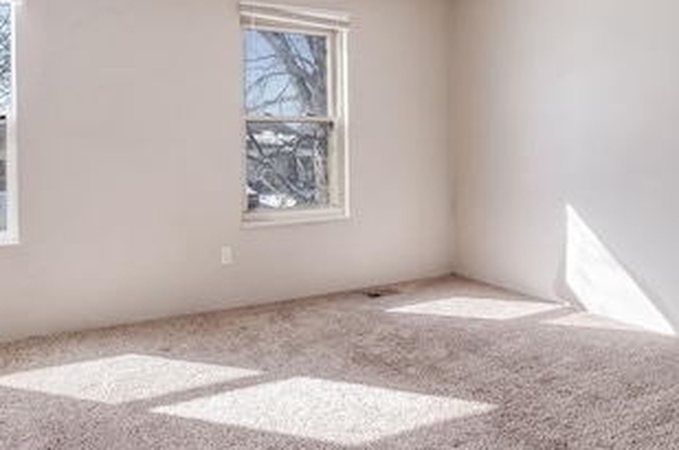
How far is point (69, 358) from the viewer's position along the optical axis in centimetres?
277

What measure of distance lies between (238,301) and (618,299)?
7.87 ft

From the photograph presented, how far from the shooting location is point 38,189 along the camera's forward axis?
2.93m

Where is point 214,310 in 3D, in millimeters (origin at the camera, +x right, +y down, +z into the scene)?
(-870, 555, 3668)

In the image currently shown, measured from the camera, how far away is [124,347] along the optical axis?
2953mm

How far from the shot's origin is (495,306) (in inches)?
158

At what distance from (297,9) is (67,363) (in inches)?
107

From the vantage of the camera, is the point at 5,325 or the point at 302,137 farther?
the point at 302,137

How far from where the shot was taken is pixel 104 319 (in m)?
3.26

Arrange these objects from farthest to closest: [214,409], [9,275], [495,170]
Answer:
[495,170], [9,275], [214,409]

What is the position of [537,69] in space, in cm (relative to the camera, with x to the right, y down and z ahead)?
(136, -113, 400)

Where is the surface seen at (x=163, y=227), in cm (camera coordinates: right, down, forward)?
(-116, 1, 341)

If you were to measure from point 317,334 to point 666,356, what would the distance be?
179 cm

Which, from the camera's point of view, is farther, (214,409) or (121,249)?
(121,249)

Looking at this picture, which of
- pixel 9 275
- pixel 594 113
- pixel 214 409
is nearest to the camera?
pixel 214 409

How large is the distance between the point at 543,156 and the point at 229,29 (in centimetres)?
237

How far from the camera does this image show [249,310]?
3703 mm

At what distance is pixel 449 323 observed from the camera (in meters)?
3.59

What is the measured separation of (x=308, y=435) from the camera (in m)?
2.21

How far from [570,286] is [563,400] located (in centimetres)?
157

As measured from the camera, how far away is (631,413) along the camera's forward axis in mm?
2556

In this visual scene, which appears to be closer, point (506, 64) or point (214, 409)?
point (214, 409)

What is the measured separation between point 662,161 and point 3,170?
12.5 feet
